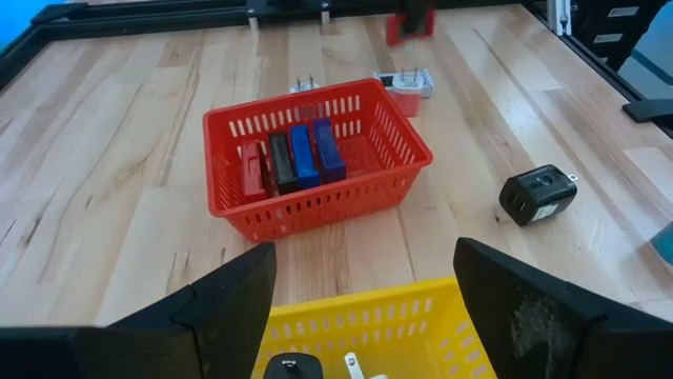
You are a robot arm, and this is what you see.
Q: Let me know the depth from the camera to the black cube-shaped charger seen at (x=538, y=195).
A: Approx. 24.2 centimeters.
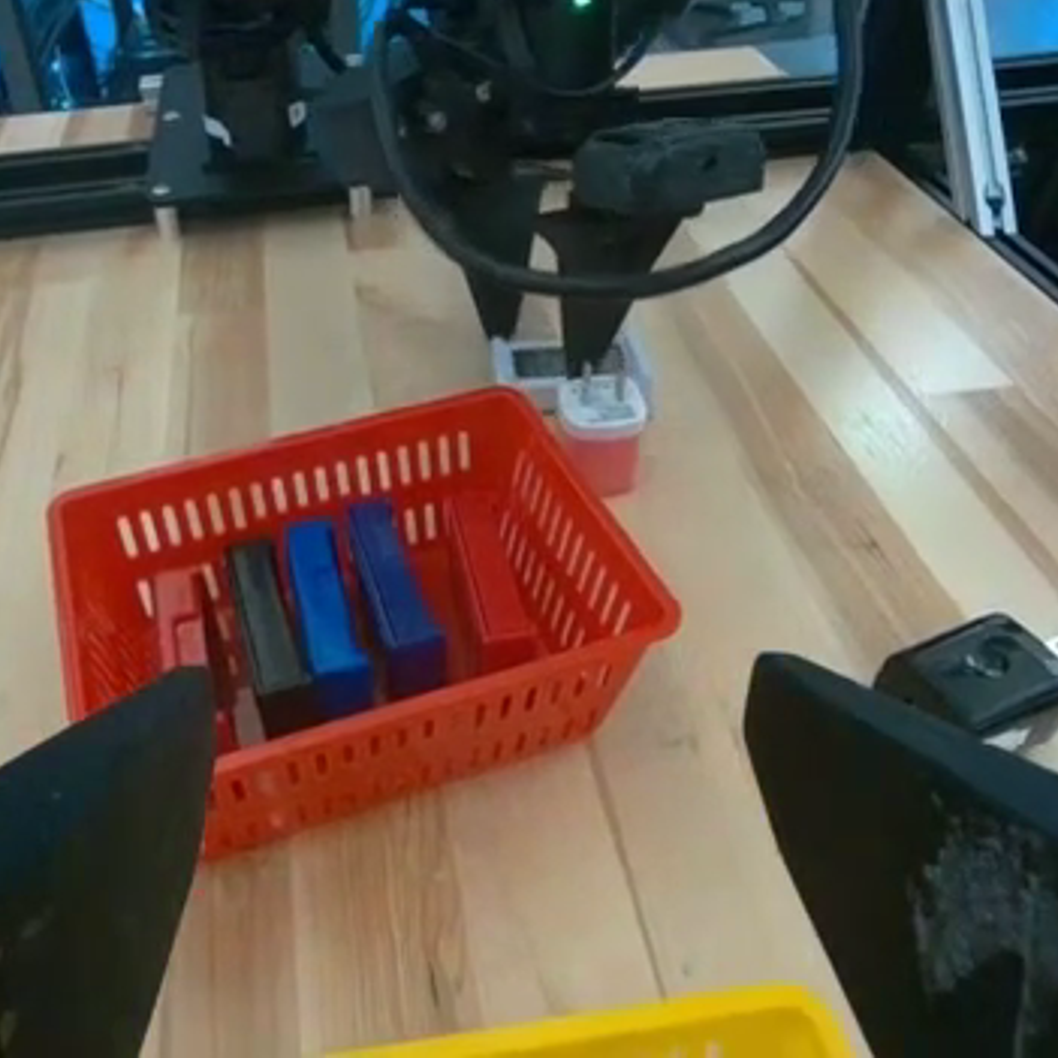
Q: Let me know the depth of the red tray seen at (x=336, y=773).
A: Approx. 24.7 centimeters.
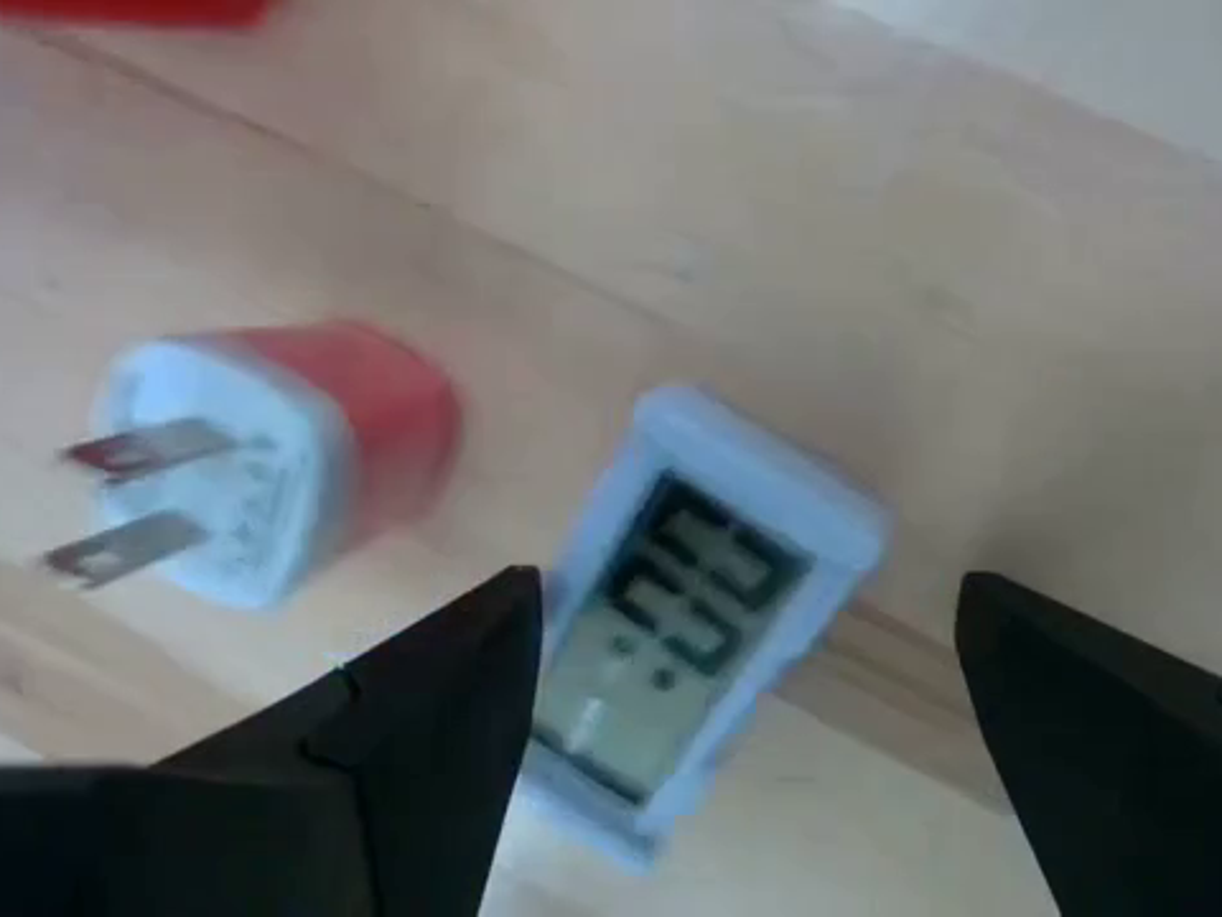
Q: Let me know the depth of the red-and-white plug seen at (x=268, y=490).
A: Approx. 9.5 centimeters.
